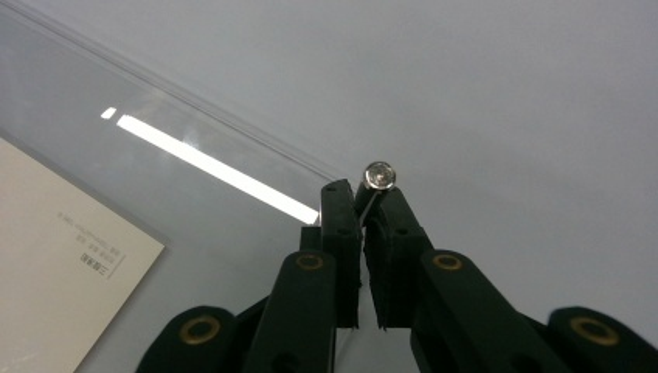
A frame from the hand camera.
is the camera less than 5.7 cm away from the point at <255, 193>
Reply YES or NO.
NO
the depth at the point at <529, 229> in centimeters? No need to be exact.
13
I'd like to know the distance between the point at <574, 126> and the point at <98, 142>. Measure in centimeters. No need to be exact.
20
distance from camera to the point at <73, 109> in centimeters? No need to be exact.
14
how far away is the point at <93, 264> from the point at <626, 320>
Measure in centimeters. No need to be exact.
20
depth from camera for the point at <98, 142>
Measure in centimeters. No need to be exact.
14
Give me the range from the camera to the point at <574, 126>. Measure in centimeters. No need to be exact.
14
